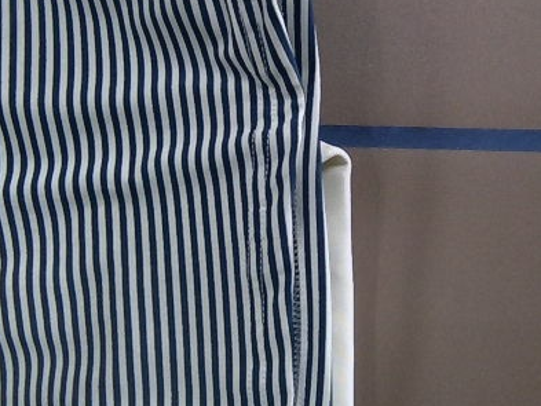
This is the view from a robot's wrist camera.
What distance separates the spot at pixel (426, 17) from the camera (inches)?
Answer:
11.2 inches
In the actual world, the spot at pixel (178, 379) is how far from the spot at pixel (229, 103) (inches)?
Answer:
4.9 inches
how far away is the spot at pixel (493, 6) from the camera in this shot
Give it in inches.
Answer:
11.1 inches
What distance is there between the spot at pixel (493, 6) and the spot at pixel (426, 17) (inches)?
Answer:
1.2 inches
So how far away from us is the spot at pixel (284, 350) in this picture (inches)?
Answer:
10.9 inches
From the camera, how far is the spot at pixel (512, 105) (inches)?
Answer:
11.0 inches
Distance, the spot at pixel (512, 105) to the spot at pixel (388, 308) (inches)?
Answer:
4.1 inches
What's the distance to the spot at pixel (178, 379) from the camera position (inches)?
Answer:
11.1 inches
